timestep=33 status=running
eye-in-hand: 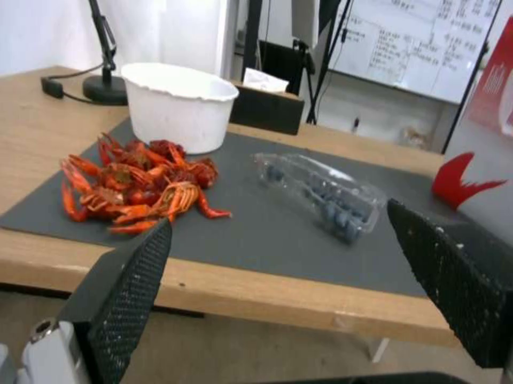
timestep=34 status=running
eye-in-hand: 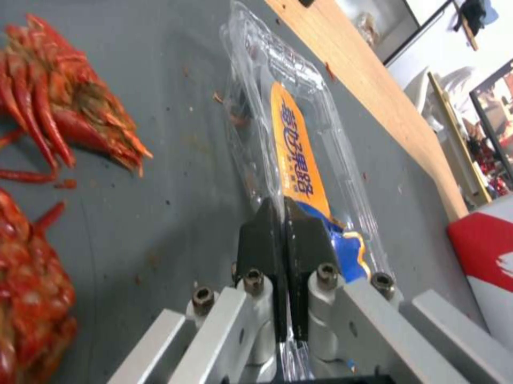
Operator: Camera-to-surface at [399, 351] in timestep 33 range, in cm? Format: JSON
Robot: {"value_cm": 126.1}
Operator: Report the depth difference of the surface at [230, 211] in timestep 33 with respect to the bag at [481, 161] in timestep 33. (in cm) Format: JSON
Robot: {"value_cm": -12.7}
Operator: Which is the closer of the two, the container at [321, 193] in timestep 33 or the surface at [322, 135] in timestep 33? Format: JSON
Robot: {"value": "container at [321, 193] in timestep 33"}
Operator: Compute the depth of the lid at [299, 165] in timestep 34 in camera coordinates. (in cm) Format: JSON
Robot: {"value_cm": 16.7}
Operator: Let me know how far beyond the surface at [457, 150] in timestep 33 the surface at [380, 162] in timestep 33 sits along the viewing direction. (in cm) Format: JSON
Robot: {"value_cm": 15.5}
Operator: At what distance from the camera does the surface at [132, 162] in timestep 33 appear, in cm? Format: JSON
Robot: {"value_cm": 38.4}
